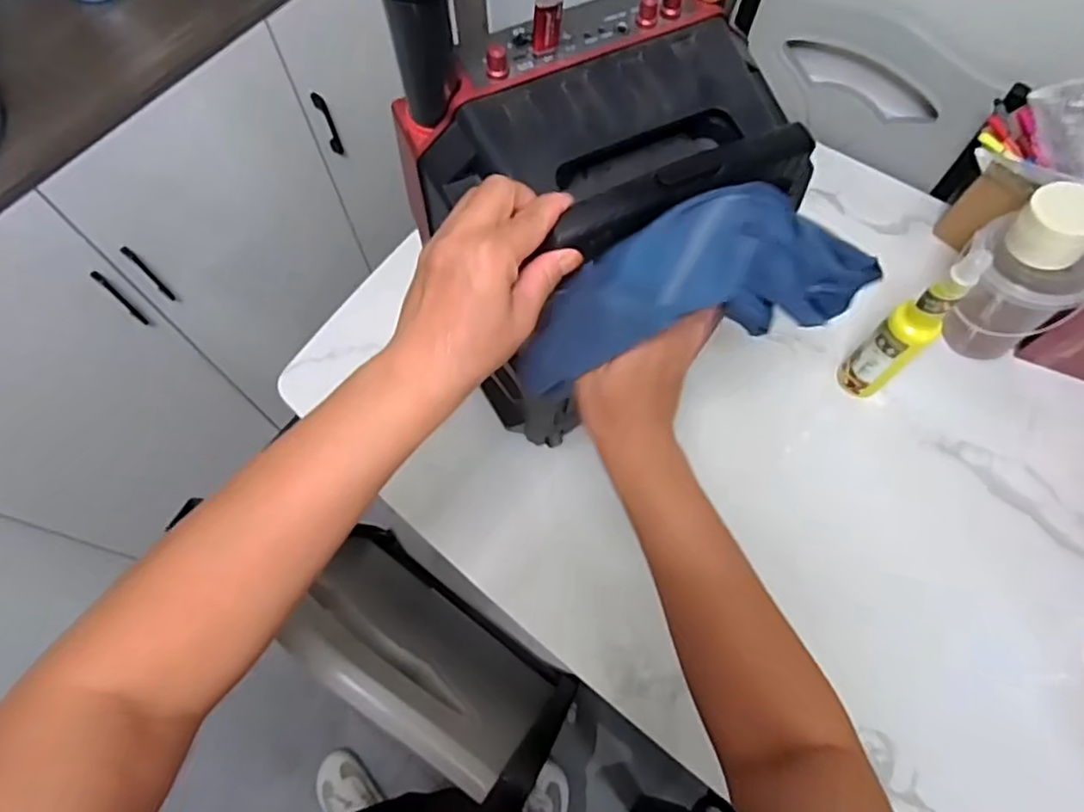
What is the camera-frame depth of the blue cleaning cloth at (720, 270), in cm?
40.2
